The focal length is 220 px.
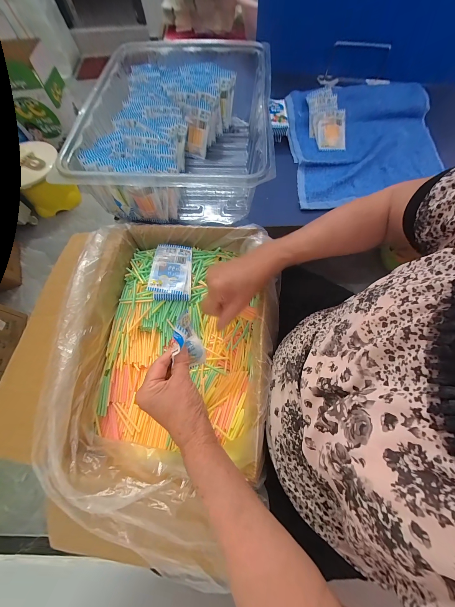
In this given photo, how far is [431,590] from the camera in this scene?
14.2cm

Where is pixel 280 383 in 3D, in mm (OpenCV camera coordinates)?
(74, 112, 309)

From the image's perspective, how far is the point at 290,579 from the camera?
0.599ft

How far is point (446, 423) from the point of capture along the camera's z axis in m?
0.138

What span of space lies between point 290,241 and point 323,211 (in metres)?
0.219

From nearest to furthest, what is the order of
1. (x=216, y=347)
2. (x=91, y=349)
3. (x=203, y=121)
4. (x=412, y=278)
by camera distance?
(x=412, y=278) → (x=91, y=349) → (x=216, y=347) → (x=203, y=121)

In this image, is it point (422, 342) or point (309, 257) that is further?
point (309, 257)

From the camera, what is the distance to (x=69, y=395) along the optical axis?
29.1cm

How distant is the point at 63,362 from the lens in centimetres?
28.8

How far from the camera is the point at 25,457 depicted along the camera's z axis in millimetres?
283

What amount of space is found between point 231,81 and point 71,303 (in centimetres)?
62.8

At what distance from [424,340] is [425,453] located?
0.079 metres

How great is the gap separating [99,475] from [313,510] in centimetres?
25.8

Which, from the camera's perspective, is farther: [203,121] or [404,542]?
[203,121]

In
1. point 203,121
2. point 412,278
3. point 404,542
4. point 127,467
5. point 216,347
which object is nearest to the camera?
point 404,542

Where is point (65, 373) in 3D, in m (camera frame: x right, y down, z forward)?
(-0.211, 0.091, 0.287)

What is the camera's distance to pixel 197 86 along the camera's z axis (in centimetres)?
50.1

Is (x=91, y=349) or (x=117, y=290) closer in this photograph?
(x=91, y=349)

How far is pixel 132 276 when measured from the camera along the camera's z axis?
1.441ft

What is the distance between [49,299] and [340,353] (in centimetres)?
46.6

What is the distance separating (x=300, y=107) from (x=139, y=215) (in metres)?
0.511

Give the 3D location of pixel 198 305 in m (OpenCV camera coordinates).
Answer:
(-0.057, 0.005, 0.426)

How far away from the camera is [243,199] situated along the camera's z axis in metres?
0.474
